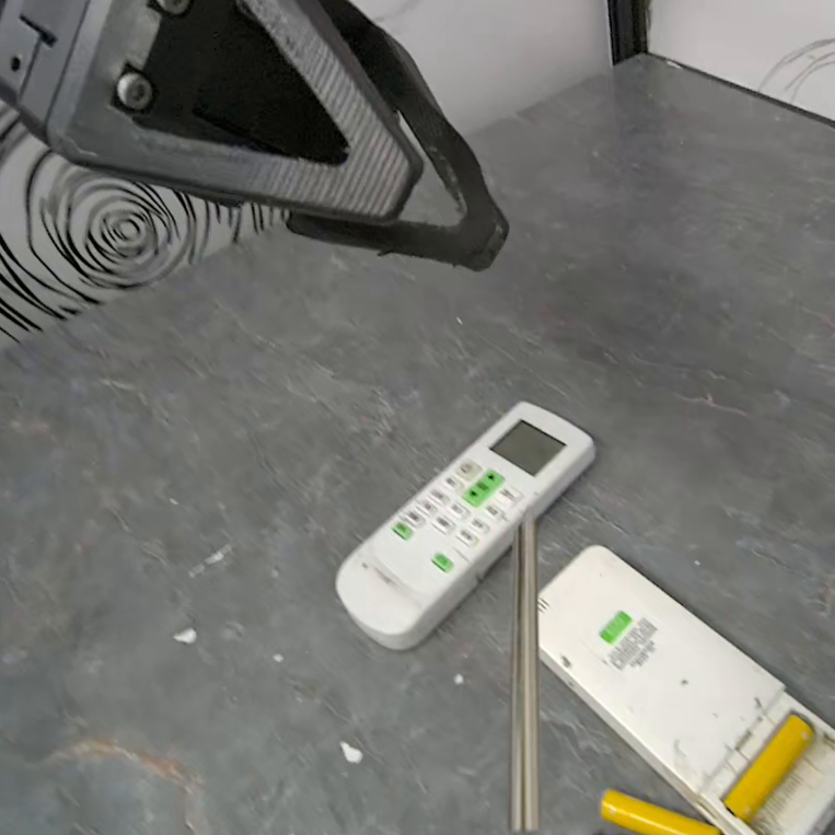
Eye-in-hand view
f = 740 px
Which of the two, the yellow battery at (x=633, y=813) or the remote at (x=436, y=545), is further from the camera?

Between the remote at (x=436, y=545) and the yellow battery at (x=633, y=813), the one that lies farther from the camera is the remote.

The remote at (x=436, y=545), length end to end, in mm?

The longest measurement of the remote at (x=436, y=545) is around 147 mm.

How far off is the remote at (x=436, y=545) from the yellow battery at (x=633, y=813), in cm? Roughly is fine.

Measured point to point, the yellow battery at (x=633, y=813) and the remote at (x=436, y=545) are 15 cm apart.

